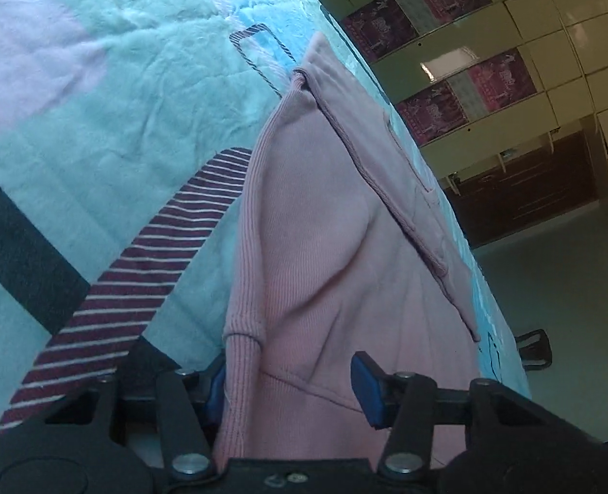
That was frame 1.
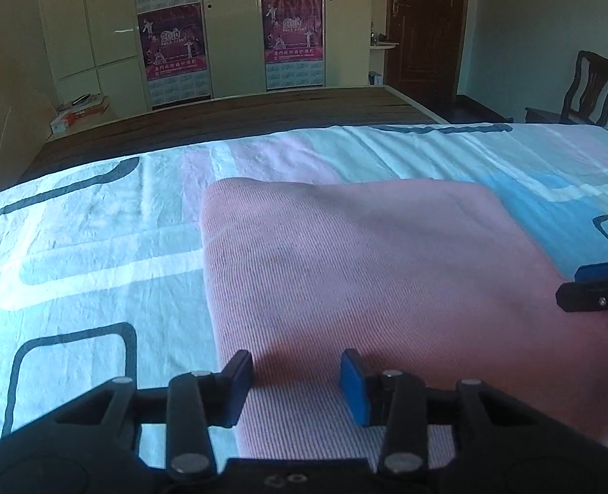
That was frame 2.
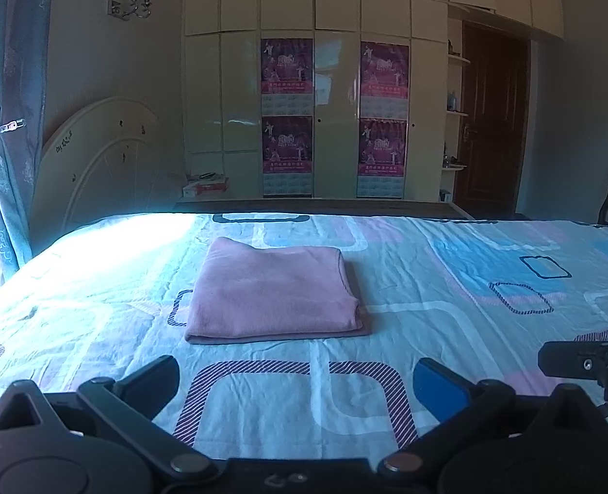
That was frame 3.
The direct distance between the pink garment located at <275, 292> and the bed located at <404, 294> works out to 22.9 centimetres.
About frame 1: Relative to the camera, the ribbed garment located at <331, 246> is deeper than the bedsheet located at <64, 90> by 12.5 centimetres.
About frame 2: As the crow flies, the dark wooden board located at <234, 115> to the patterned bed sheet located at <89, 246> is 143.0 centimetres.
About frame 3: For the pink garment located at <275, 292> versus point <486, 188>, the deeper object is point <486, 188>.
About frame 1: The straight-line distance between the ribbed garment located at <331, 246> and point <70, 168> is 17.0 centimetres.
